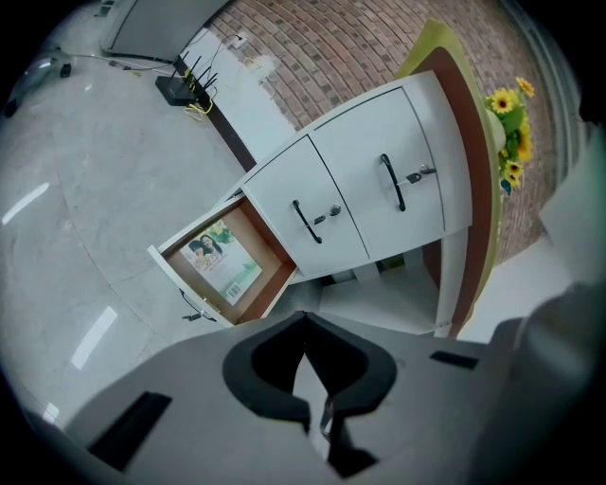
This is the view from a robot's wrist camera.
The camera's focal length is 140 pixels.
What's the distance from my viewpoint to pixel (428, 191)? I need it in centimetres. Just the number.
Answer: 21.5
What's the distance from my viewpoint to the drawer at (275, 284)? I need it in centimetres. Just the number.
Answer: 44.8
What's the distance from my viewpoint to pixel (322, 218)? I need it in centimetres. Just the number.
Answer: 27.9
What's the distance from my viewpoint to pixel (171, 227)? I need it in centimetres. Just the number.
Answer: 35.8
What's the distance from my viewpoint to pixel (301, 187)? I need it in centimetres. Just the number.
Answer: 27.8
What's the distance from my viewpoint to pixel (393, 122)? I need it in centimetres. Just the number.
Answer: 17.3
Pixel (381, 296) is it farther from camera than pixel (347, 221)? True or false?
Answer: True.
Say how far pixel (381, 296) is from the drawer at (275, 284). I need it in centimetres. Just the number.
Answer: 65.2
